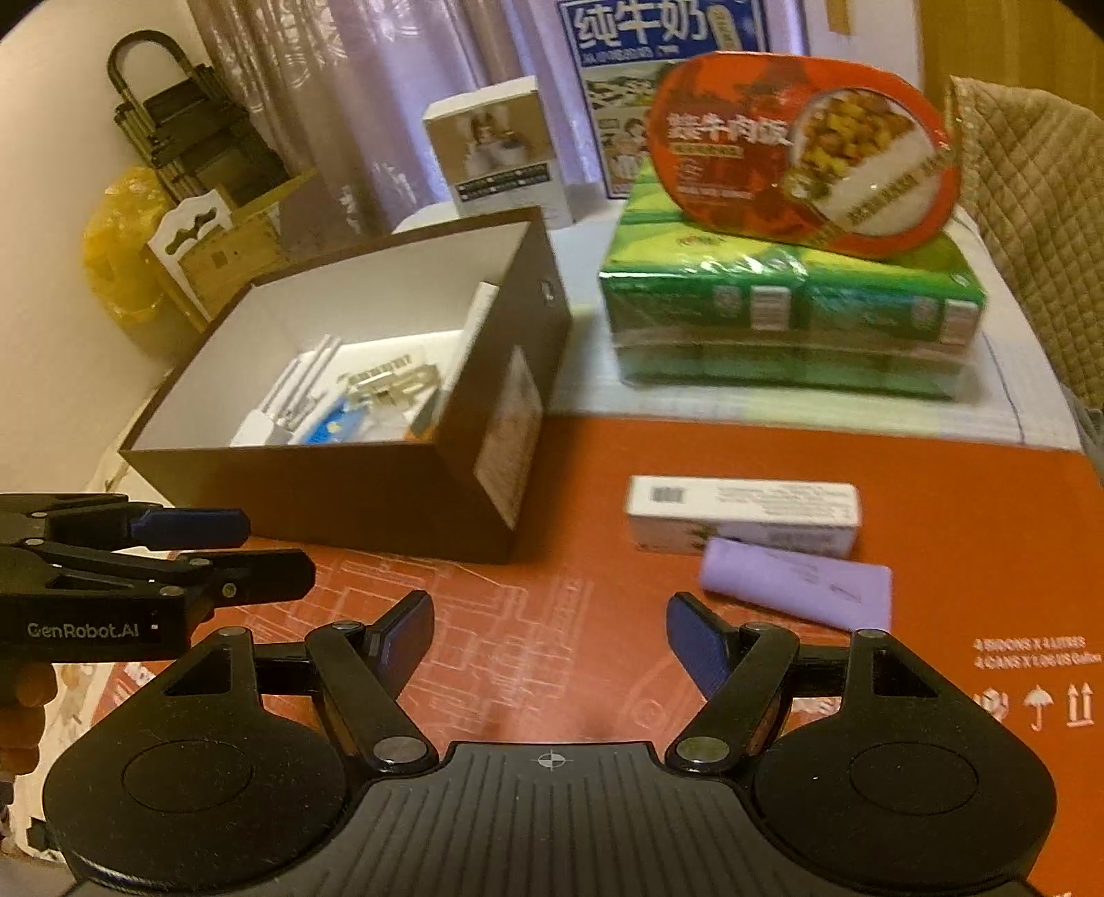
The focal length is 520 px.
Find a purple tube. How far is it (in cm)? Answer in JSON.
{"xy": [849, 596], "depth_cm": 23.4}
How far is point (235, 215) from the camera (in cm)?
120.8
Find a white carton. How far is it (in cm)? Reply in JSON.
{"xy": [676, 515], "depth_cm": 26.7}
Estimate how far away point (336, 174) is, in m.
1.540
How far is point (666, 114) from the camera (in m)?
0.279
